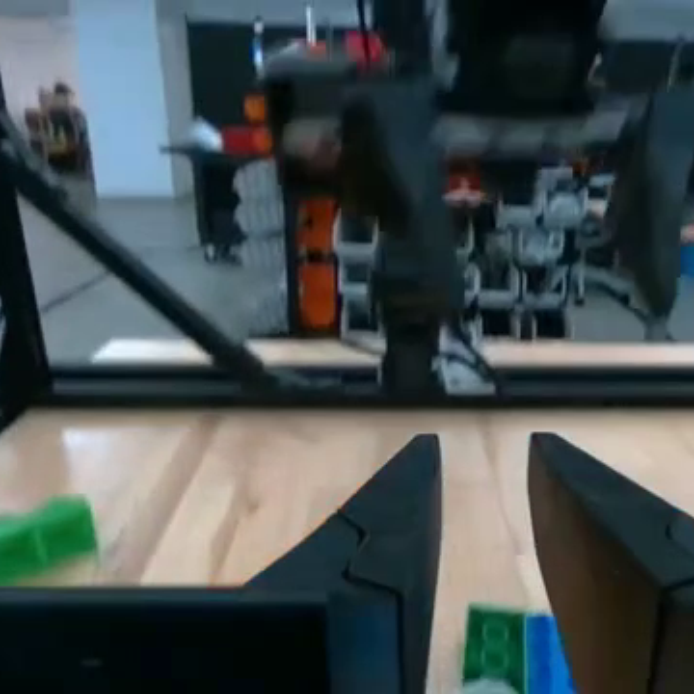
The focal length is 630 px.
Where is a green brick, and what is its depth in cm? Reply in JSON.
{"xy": [492, 662], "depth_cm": 30.2}
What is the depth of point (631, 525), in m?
0.07
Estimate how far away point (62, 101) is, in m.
4.89
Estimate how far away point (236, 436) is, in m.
0.55
